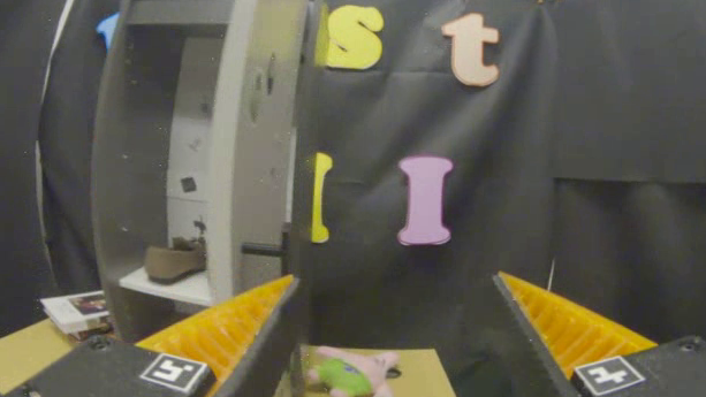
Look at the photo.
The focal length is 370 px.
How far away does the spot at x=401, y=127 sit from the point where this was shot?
Roughly 106.0 cm.
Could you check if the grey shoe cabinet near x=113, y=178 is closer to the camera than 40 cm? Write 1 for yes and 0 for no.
0
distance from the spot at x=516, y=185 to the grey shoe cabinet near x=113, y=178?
Roughly 105.6 cm.
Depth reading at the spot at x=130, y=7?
Roughly 52.4 cm.
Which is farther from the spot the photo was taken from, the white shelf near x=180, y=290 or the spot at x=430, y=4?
The spot at x=430, y=4.
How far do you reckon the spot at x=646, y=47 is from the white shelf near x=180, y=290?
Roughly 121.4 cm.
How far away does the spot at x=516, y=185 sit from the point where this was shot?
Roughly 104.7 cm.
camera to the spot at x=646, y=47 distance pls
Roughly 60.7 cm.
